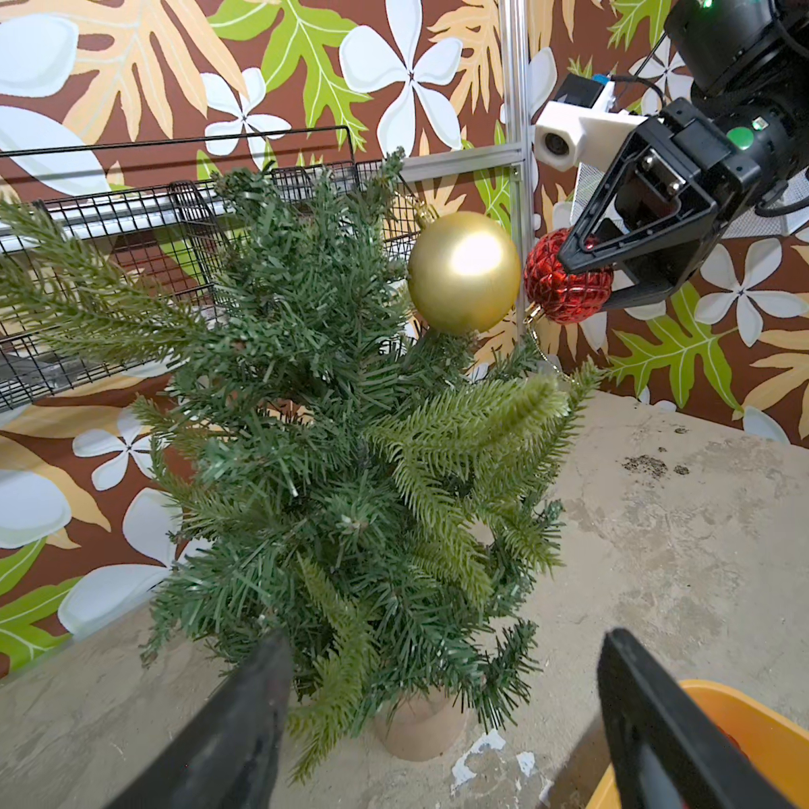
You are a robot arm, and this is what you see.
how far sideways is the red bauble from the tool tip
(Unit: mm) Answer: 69mm right, approximately.
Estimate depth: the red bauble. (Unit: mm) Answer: It's roughly 270mm from the lens.
